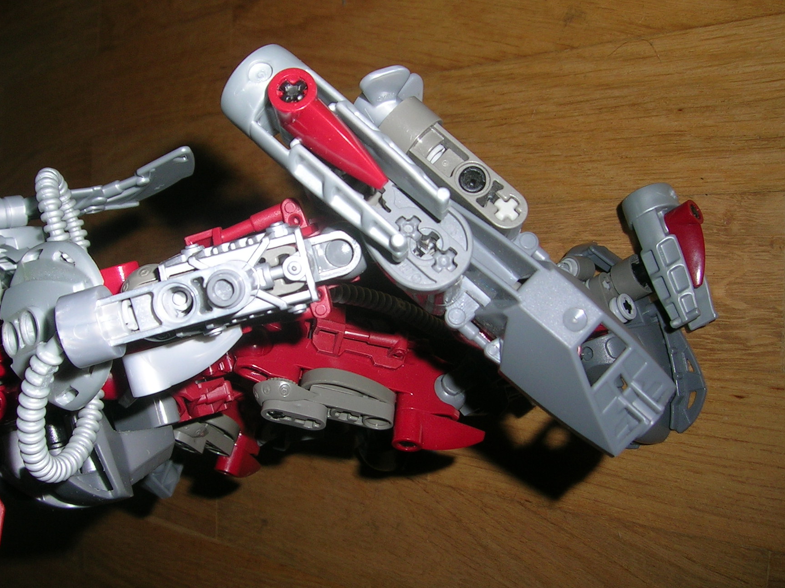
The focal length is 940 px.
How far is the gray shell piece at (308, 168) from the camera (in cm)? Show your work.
Endpoints: (253, 51), (442, 218)
Real size ~ 4.5 cm
Size in pixels = sqrt((442 - 253)**2 + (218 - 51)**2) = 252 px
Distance = focal length * real size / size in pixels = 940 * 4.5 / 252 = 16.8 cm
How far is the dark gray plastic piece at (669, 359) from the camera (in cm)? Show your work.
Endpoints: (646, 297), (659, 442)
Real size ~ 4.1 cm
Size in pixels = sqrt((659 - 646)**2 + (442 - 297)**2) = 146 px
Distance = focal length * real size / size in pixels = 940 * 4.1 / 146 = 26.4 cm
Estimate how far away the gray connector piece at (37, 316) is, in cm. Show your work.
Endpoints: (57, 241), (59, 408)
Real size ~ 3.1 cm
Size in pixels = sqrt((59 - 57)**2 + (408 - 241)**2) = 167 px
Distance = focal length * real size / size in pixels = 940 * 3.1 / 167 = 17.4 cm
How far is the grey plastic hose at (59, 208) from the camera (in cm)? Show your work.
Endpoints: (52, 167), (76, 244)
Real size ~ 2.0 cm
Size in pixels = sqrt((76 - 52)**2 + (244 - 167)**2) = 81 px
Distance = focal length * real size / size in pixels = 940 * 2.0 / 81 = 23.2 cm
